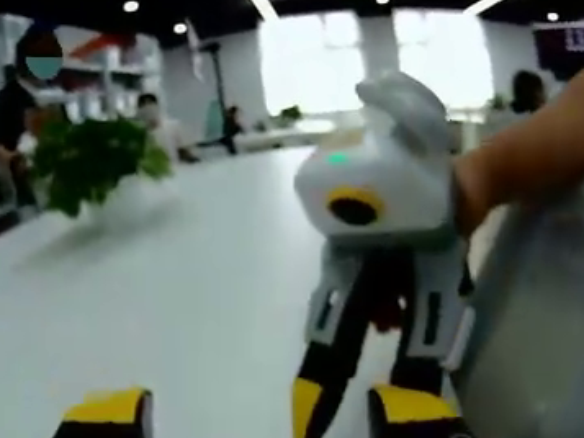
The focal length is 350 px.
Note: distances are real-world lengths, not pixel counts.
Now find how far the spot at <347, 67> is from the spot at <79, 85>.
~366.8 centimeters
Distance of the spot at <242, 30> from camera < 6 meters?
Yes.
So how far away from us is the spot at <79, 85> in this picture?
Approximately 286.9 centimeters.
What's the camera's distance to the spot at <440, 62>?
Roughly 462.7 centimeters.
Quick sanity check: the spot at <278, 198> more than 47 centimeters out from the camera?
Yes.
